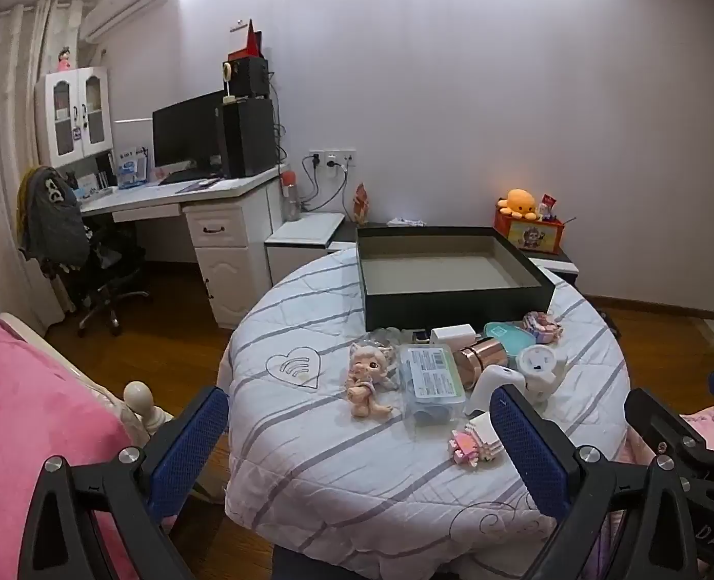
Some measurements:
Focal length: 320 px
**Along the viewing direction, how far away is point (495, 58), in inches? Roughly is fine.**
Roughly 44in.

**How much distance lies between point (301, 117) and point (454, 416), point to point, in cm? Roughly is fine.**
Roughly 159cm.

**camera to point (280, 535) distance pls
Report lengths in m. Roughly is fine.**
Roughly 0.26m.

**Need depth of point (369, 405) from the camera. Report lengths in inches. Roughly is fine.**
Roughly 12in.

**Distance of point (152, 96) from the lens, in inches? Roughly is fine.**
Roughly 57in.

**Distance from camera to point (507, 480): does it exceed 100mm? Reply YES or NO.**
YES.

